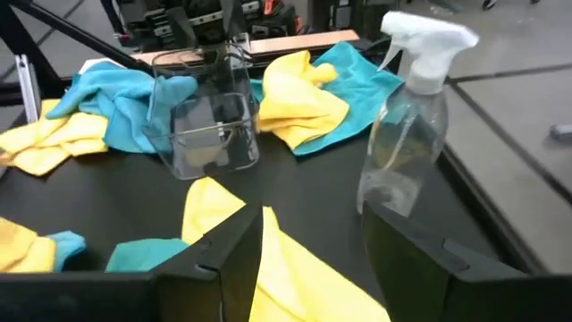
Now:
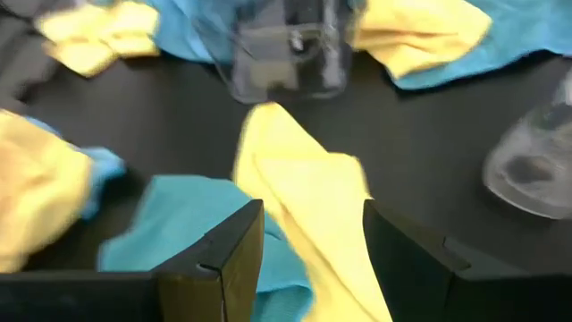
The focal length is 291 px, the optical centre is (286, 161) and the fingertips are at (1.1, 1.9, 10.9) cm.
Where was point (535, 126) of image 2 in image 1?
[375, 167]
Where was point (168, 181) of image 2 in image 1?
[129, 245]
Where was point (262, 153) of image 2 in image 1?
[200, 215]
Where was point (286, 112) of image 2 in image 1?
[216, 182]
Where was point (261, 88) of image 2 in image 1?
[197, 167]
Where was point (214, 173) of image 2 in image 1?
[165, 235]
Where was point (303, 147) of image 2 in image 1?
[231, 205]
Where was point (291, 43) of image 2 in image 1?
[218, 134]
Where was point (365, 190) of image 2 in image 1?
[280, 230]
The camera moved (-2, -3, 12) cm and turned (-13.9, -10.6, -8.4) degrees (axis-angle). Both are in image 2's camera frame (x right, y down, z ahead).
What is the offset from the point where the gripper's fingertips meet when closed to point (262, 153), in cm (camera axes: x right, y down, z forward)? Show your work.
In image 1: (200, 215)
Lens distortion: small
Without the rotation = (200, 215) rotated by (13.9, 10.6, 8.4) degrees = (255, 135)
Shift in y = 135 - 153 = -18 px
Pixels from centre = 135 - 161 = -26 px
Depth = (focal length * move down - pixels from centre * move ahead) / shift = (291 * (-3) - (-26) * 12) / (-18) = (-873 - (-312)) / (-18) = -561 / (-18) = 31.2 cm
Right of the camera = (x - centre x) * depth / focal length = (262 - 286) * 31.2 / 291 = -2.6 cm
Down from the camera = (y - centre y) * depth / focal length = (153 - 161) * 31.2 / 291 = -0.9 cm
From the fingertips = (right, down, depth) - fingertips = (-2.6, -0.9, 31.2) - (1.1, 1.9, 10.9) = (-3.7, -2.8, 20.3) cm
Between the fingers? no
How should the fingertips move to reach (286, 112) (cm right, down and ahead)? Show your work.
In image 1: (216, 182)
Lens distortion: small
Without the rotation = (216, 182) rotated by (13.9, 10.6, 8.4) degrees = (273, 105)
Shift in x = 273 - 286 = -13 px
Pixels from centre = 273 - 286 = -13 px
Depth = (focal length * move right - pixels from centre * move ahead) / shift = (291 * (-2) - (-13) * 12) / (-13) = (-582 - (-156)) / (-13) = -426 / (-13) = 32.8 cm
Right of the camera = (x - centre x) * depth / focal length = (286 - 286) * 32.8 / 291 = 0.0 cm
Down from the camera = (y - centre y) * depth / focal length = (112 - 161) * 32.8 / 291 = -5.5 cm
From the fingertips = (right, down, depth) - fingertips = (0.0, -5.5, 32.8) - (1.1, 1.9, 10.9) = (-1.1, -7.4, 21.9) cm
Between the fingers? no
